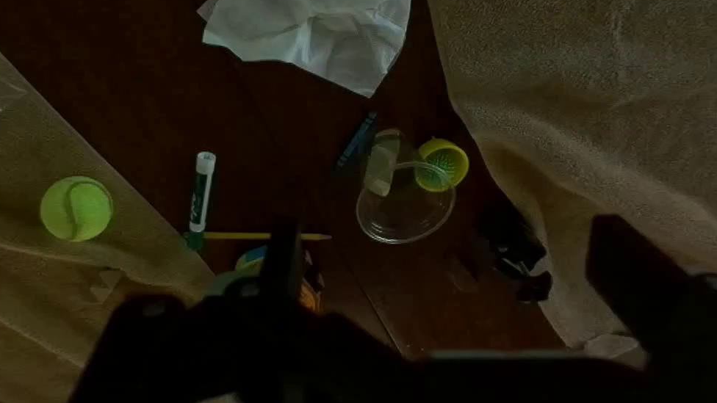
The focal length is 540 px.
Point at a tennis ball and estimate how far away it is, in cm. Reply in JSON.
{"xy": [76, 208], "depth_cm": 50.4}
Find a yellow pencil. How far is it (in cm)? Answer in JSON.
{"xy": [311, 237], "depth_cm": 64.8}
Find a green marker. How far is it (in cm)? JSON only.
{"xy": [206, 158], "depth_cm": 55.2}
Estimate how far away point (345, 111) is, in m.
0.562
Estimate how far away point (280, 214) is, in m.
0.623
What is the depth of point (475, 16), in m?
0.524
